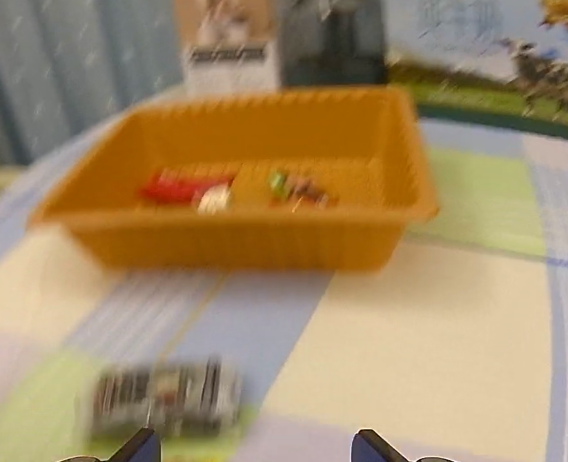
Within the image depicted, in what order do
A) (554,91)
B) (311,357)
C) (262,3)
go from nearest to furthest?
1. (311,357)
2. (554,91)
3. (262,3)

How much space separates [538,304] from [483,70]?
33.6 cm

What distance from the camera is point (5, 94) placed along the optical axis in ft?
3.73

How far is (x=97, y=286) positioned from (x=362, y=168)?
0.25 meters

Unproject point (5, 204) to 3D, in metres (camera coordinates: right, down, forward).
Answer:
(-0.322, -0.044, 0.499)

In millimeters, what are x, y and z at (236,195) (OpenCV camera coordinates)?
(-41, -32, 424)

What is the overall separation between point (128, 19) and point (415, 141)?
78.5 centimetres

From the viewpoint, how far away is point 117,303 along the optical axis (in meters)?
0.32

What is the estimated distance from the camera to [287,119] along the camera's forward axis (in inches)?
17.56

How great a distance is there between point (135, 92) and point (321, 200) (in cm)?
77.4

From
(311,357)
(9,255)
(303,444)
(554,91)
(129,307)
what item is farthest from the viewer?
(554,91)

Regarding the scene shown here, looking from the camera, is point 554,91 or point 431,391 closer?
point 431,391

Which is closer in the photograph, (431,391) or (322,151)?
(431,391)

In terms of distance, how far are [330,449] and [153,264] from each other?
0.19 m

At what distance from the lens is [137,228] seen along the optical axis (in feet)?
1.00

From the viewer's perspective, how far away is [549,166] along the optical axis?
447 mm

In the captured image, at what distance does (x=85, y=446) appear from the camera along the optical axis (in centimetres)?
21.9

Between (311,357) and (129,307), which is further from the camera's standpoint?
(129,307)

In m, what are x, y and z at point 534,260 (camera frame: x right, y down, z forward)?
(0.182, 0.014, 0.318)

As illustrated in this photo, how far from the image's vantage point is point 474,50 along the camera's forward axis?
503 millimetres

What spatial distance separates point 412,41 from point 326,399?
44.5cm

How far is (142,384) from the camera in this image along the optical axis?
0.745 ft

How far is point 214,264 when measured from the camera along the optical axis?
33.2 centimetres
